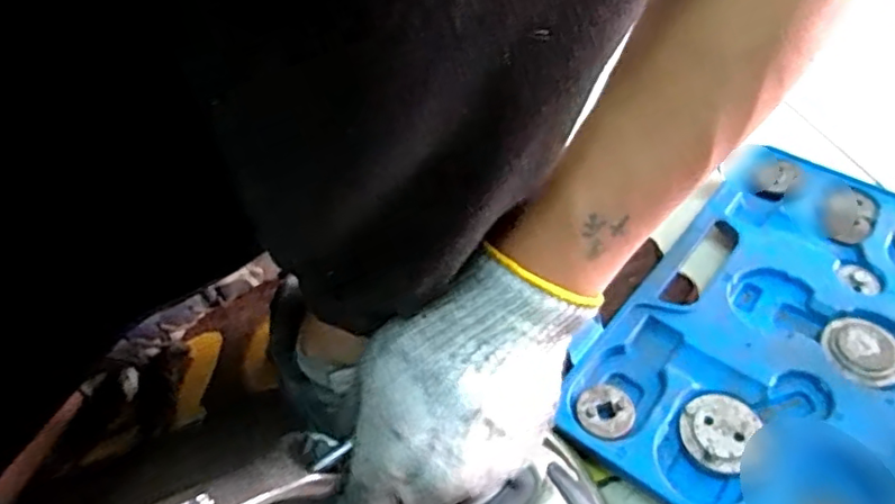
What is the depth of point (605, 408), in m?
0.406
